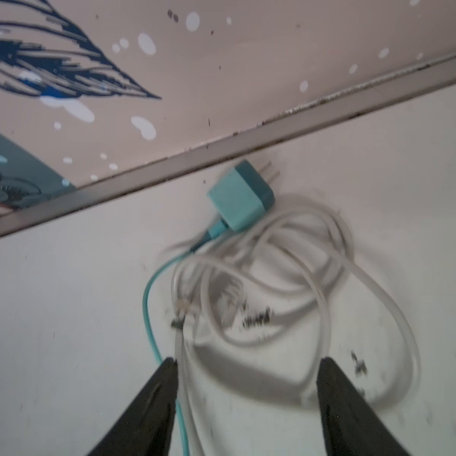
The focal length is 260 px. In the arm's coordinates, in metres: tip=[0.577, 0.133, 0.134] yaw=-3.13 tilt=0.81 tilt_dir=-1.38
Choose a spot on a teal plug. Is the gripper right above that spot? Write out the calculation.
Teal plug: at (240, 198)
Spot straight below the gripper: (272, 342)
Offset right in the image ≈ -0.021 m
Offset up in the image ≈ 0.104 m
Image right, in the arm's axes = (cos(yaw), sin(yaw)) = (cos(-3.13), sin(-3.13)) = (-1.000, -0.012)
Image up, in the arm's axes = (-sin(yaw), cos(yaw)) = (0.012, -1.000)
Move = offset right * image right + offset up * image up = -0.021 * (-1.000, -0.012) + 0.104 * (0.012, -1.000) = (0.022, -0.104) m
Target = tip + move = (0.577, 0.133) + (0.022, -0.104) = (0.599, 0.029) m
Distance to move = sqrt(0.022^2 + (-0.104)^2) = 0.106 m
Lined up (within 0.02 m)? 0.106 >= 0.02, so no
